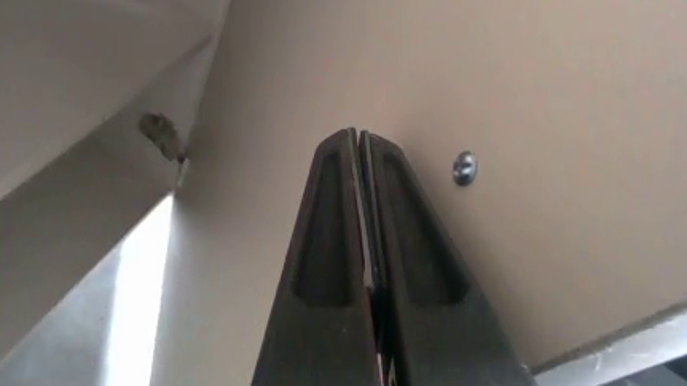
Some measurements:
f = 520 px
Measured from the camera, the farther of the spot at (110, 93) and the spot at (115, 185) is the spot at (115, 185).
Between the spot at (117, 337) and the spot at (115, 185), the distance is 19.6 cm.
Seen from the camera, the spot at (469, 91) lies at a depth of 11.6 cm.
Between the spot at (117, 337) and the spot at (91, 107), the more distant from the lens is the spot at (117, 337).
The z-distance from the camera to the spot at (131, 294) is 68.7 cm.
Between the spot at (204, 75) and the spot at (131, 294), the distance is 33.6 cm.
